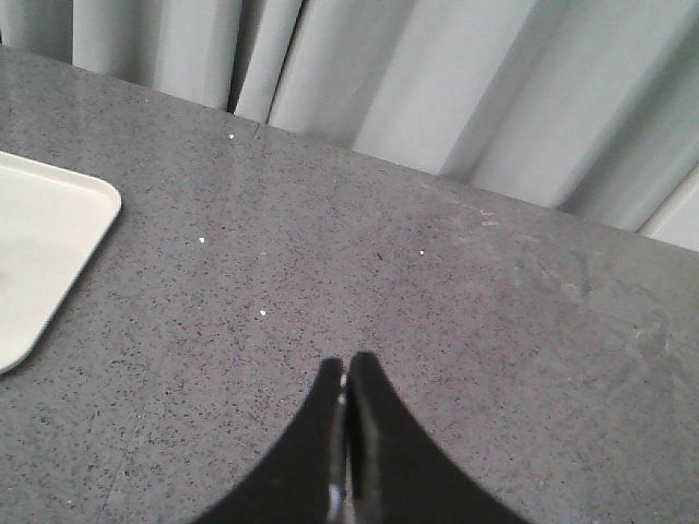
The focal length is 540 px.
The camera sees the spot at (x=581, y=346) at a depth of twenty-two inches.
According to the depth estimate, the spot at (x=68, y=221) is eighteen inches from the camera.
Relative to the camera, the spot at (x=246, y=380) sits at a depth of sixteen inches.
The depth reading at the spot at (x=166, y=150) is twenty-three inches.
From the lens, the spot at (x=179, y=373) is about sixteen inches away.
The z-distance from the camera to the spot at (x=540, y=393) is nineteen inches.
